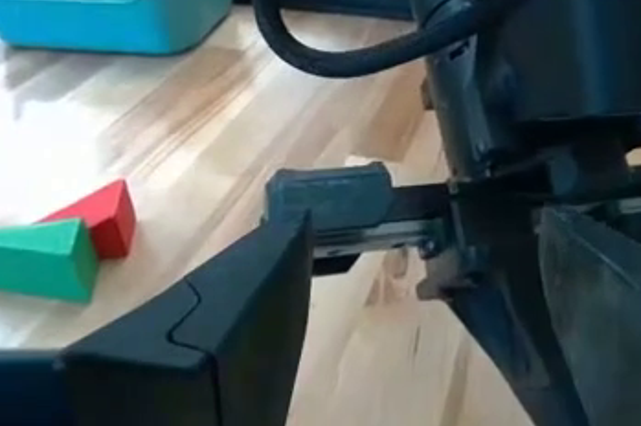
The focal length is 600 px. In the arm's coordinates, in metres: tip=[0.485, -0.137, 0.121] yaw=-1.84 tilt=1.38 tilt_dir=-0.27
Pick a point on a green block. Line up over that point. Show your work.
Green block: at (33, 261)
Going straight down, the gripper lands: below the image
Error right in the image ≈ -0.162 m
Error up in the image ≈ 0.108 m
Image right, in the arm's axes = (cos(yaw), sin(yaw)) = (cos(-1.84), sin(-1.84)) = (-0.266, -0.964)
Image up, in the arm's axes = (-sin(yaw), cos(yaw)) = (0.964, -0.266)
Move = error right * image right + error up * image up = -0.162 * (-0.266, -0.964) + 0.108 * (0.964, -0.266) = (0.147, 0.127) m
Target = tip + move = (0.485, -0.137) + (0.147, 0.127) = (0.632, -0.010) m
Distance to move = sqrt(0.147^2 + 0.127^2) = 0.194 m
Lined up before the move (within 0.02 m)? 0.194 >= 0.02, so no
